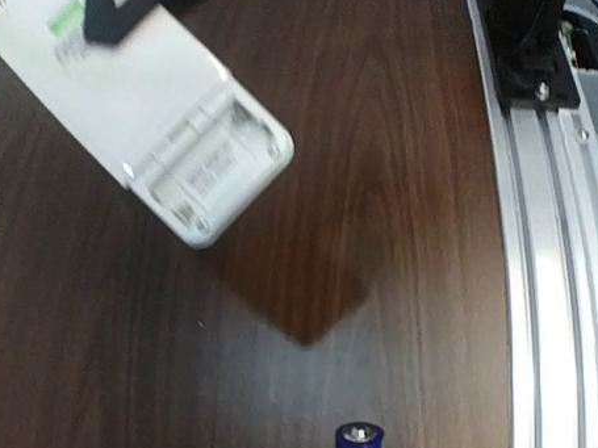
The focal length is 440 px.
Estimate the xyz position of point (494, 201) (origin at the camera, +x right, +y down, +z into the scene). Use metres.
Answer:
(0.132, -0.017, 0.279)

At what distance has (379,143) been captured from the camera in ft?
1.033

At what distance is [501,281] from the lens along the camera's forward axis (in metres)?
0.254

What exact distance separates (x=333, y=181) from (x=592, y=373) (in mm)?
214

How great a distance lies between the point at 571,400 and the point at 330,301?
0.162 m

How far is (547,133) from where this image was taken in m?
0.296

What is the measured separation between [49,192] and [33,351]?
141mm

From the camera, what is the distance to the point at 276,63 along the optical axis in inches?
14.62

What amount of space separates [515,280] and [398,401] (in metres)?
0.106

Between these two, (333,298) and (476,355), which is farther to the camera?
(333,298)

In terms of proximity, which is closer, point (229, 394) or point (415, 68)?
point (229, 394)

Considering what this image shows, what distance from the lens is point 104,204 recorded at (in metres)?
0.337

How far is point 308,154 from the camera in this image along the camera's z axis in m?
0.321

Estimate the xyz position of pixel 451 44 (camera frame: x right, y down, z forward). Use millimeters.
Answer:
(129, -161, 352)

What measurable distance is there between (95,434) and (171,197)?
0.206 m

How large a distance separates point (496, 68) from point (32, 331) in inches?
16.64

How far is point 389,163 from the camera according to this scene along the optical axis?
1.004 ft

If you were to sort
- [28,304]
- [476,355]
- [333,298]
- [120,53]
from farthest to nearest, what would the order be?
[28,304] > [333,298] > [476,355] > [120,53]

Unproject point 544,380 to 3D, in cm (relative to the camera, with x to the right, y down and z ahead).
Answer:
(14.5, 9.1, 22.2)

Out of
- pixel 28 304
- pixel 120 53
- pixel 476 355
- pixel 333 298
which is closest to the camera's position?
pixel 120 53

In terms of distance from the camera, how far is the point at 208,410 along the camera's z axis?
0.252 metres

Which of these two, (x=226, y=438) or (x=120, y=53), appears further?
(x=226, y=438)

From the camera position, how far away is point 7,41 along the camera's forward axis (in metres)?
0.137
